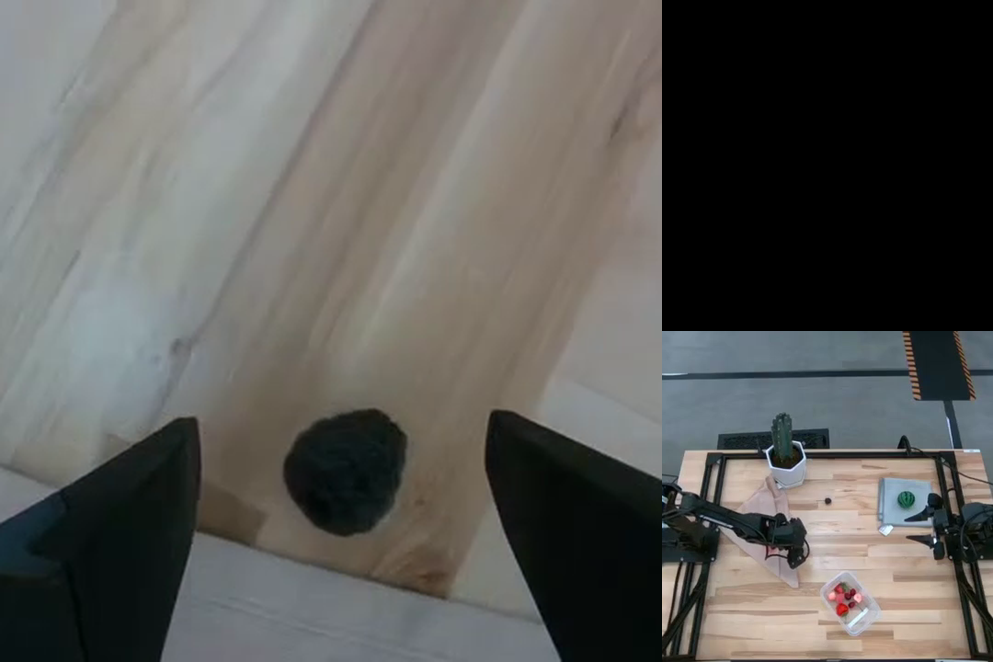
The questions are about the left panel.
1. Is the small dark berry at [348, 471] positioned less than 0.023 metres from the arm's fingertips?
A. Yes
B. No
A
